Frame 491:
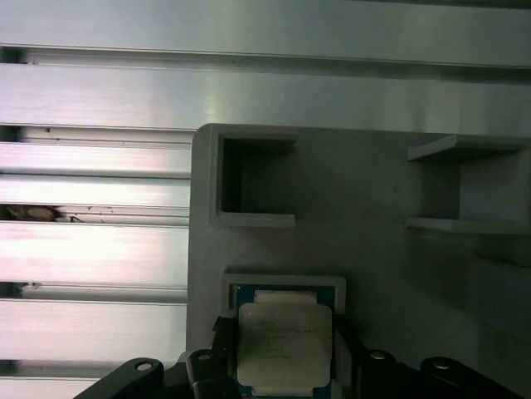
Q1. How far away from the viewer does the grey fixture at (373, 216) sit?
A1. 16.3 centimeters

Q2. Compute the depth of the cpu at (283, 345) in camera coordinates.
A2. 14.8 centimeters

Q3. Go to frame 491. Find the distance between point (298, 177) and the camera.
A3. 16.2 centimeters

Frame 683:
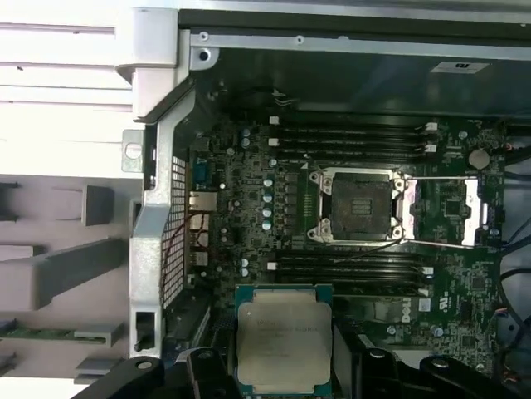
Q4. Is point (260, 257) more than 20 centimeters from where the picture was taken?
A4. yep

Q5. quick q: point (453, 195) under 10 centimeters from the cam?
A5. nope

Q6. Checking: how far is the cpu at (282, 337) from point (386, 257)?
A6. 21.2 centimeters

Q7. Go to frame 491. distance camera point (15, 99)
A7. 16.4 centimeters

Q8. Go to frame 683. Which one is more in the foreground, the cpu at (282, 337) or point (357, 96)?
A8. the cpu at (282, 337)

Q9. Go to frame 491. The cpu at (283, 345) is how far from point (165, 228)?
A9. 8.1 centimeters

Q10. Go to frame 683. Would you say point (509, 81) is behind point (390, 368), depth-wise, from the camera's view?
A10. yep

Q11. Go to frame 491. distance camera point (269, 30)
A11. 16.7 centimeters

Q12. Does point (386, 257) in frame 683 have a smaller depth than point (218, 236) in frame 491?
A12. nope

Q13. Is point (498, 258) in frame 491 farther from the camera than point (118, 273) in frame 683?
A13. nope

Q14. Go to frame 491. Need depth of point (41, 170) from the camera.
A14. 16.6 centimeters

